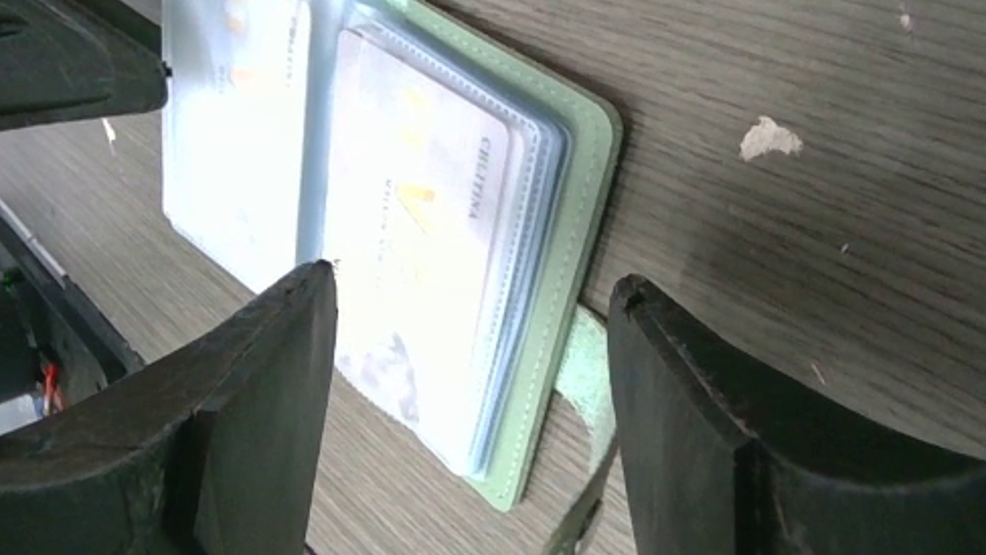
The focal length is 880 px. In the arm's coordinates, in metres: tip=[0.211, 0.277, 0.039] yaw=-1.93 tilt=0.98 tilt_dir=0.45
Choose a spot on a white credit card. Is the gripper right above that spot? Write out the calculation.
White credit card: at (416, 138)
Spot straight below the gripper: (557, 260)
Offset right in the picture: about -0.035 m
Offset up in the picture: about 0.019 m
Picture right, in the arm's axes = (cos(yaw), sin(yaw)) = (cos(-1.93), sin(-1.93)) = (-0.352, -0.936)
Picture up, in the arm's axes = (-sin(yaw), cos(yaw)) = (0.936, -0.352)
Move = offset right * picture right + offset up * picture up = -0.035 * (-0.352, -0.936) + 0.019 * (0.936, -0.352) = (0.030, 0.026) m
New position = tip + move = (0.211, 0.277) + (0.030, 0.026) = (0.241, 0.303) m
Length of the move = sqrt(0.030^2 + 0.026^2) = 0.040 m
Lined up (within 0.02 m)? 0.040 >= 0.02, so no
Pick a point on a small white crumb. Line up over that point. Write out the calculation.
Small white crumb: at (766, 138)
Spot straight below the gripper: (557, 260)
Offset right in the picture: about 0.036 m
Offset up in the picture: about 0.029 m
Picture right, in the arm's axes = (cos(yaw), sin(yaw)) = (cos(-1.93), sin(-1.93)) = (-0.352, -0.936)
Picture up, in the arm's axes = (-sin(yaw), cos(yaw)) = (0.936, -0.352)
Move = offset right * picture right + offset up * picture up = 0.036 * (-0.352, -0.936) + 0.029 * (0.936, -0.352) = (0.014, -0.044) m
New position = tip + move = (0.211, 0.277) + (0.014, -0.044) = (0.225, 0.233) m
Length of the move = sqrt(0.014^2 + (-0.044)^2) = 0.046 m
Lined up before moving (within 0.02 m)? 0.046 >= 0.02, so no
